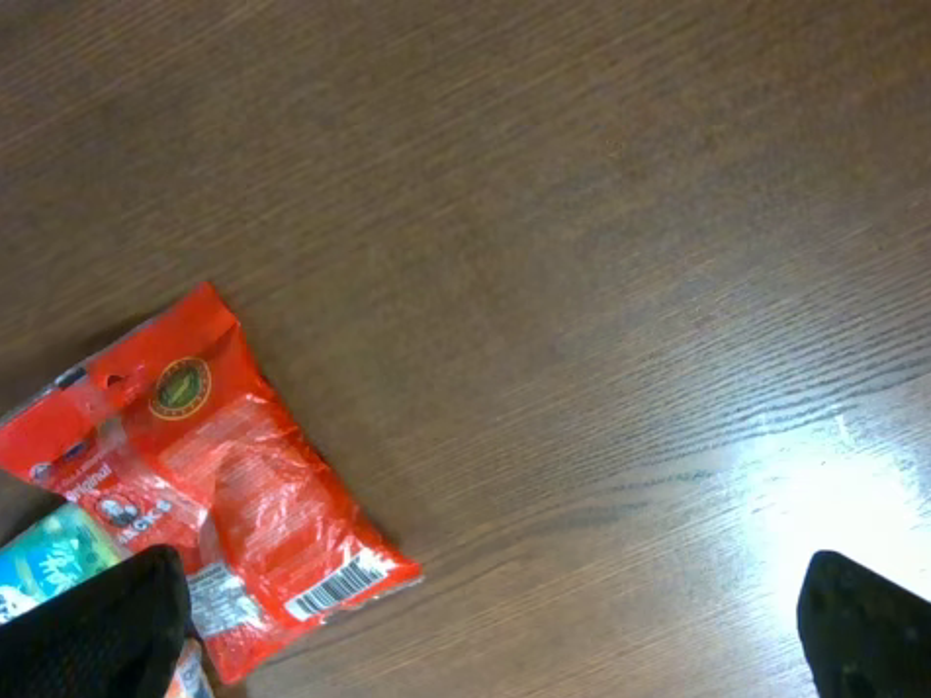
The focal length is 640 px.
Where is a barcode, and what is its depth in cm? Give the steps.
Location: (360, 575)
Edge pixels: (295, 617), (376, 563)
Size in the image = sqrt((376 - 295)^2 + (617 - 563)^2) = 97 px
Actual size: about 4.4 cm
Distance from the camera = focal length * actual size / size in the image = 640 * 4.4 / 97 = 29.0 cm
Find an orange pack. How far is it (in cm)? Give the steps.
Location: (159, 436)
Edge pixels: (89, 360), (294, 639)
Size in the image = sqrt((294 - 89)^2 + (639 - 360)^2) = 346 px
Actual size: about 15.4 cm
Distance from the camera = focal length * actual size / size in the image = 640 * 15.4 / 346 = 28.5 cm
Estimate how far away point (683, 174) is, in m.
0.28
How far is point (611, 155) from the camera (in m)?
0.28
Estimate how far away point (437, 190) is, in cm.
28.0
